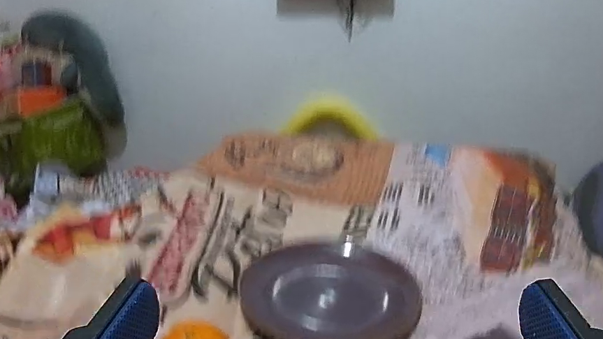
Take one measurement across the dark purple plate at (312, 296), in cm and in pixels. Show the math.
Real span ≈ 18.9 cm
Edges: (240, 299), (421, 299)
Apparent span = 421 - 240 = 181 px
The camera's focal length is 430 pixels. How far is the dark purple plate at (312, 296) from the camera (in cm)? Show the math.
Depth = focal length * real span / apparent span = 430 * 18.9 / 181 = 44.9 cm
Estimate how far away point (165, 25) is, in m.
1.547
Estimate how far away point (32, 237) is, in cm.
49.3
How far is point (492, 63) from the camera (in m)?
1.431
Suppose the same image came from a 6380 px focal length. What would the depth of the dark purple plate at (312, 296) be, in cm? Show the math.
Depth = focal length * real span / apparent span = 6380 * 18.9 / 181 = 666.2 cm
